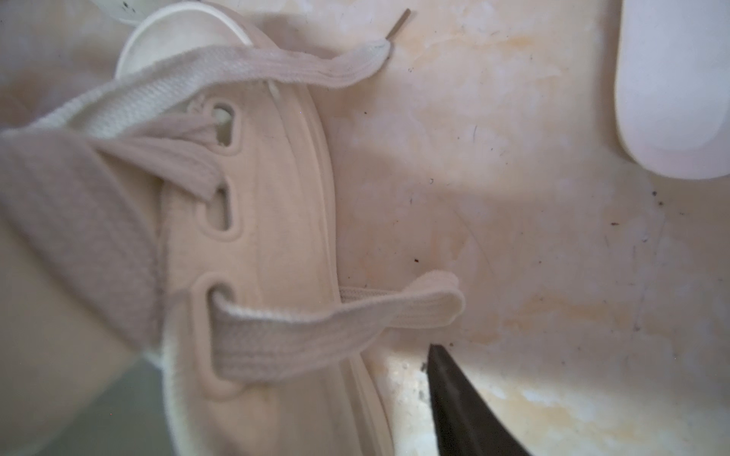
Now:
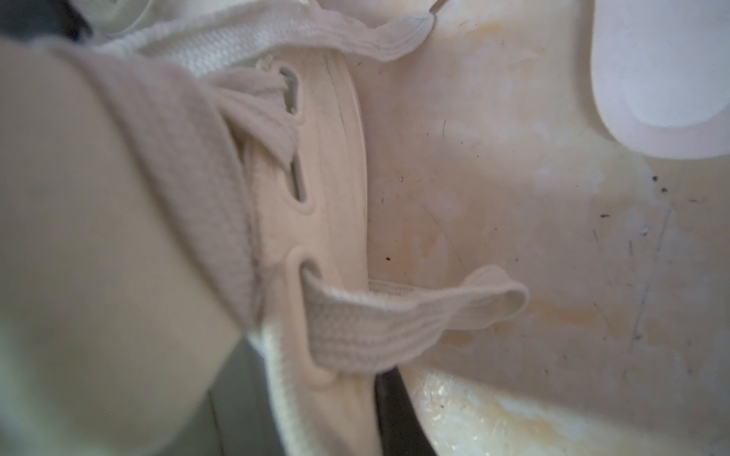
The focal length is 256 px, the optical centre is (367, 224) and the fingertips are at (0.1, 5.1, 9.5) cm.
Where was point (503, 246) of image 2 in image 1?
[528, 249]
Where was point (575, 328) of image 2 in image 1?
[588, 323]
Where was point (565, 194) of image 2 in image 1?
[582, 203]
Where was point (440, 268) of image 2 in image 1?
[469, 269]
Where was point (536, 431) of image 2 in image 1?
[554, 416]
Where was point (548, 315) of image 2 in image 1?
[566, 312]
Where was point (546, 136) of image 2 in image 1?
[569, 150]
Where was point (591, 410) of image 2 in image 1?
[600, 394]
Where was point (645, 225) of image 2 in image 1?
[646, 233]
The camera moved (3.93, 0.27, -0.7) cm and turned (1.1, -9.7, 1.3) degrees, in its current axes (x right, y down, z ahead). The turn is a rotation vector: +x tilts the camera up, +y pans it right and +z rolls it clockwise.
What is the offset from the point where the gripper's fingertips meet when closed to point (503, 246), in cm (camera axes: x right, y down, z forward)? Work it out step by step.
Same point in image 1: (528, 249)
Lens distortion: small
Without the rotation = (528, 249) rotated by (-1.1, 9.7, -1.3) degrees = (598, 253)
Shift in x = 598 - 503 = 95 px
Pixels from centre = 598 - 367 = 231 px
Depth = (focal length * move right - pixels from centre * move ahead) / shift = (256 * 3.93 - 231 * (-0.7)) / 95 = (1006.08 - (-161.7)) / 95 = 1167.78 / 95 = 12.3 cm
Right of the camera = (x - centre x) * depth / focal length = (503 - 367) * 12.3 / 256 = 6.5 cm
Down from the camera = (y - centre y) * depth / focal length = (246 - 224) * 12.3 / 256 = 1.1 cm
From the fingertips = (right, down, depth) - fingertips = (6.5, 1.1, 12.3) - (0.1, 5.1, 9.5) = (6.4, -4.0, 2.8) cm
If I closed now, would that point be between the fingertips? no
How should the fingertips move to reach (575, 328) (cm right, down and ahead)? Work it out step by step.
Same point in image 1: (588, 323)
Lens distortion: small
Without the rotation = (588, 323) rotated by (-1.1, 9.7, -1.3) degrees = (683, 342)
Shift in x = 683 - 575 = 108 px
Pixels from centre = 683 - 367 = 316 px
Depth = (focal length * move right - pixels from centre * move ahead) / shift = (256 * 3.93 - 316 * (-0.7)) / 108 = (1006.08 - (-221.2)) / 108 = 1227.28 / 108 = 11.4 cm
Right of the camera ~ 9.3 cm
Down from the camera ~ 4.4 cm
From the fingertips = (right, down, depth) - fingertips = (9.3, 4.4, 11.4) - (0.1, 5.1, 9.5) = (9.2, -0.7, 1.9) cm
If I closed now, would that point be between the fingertips? no
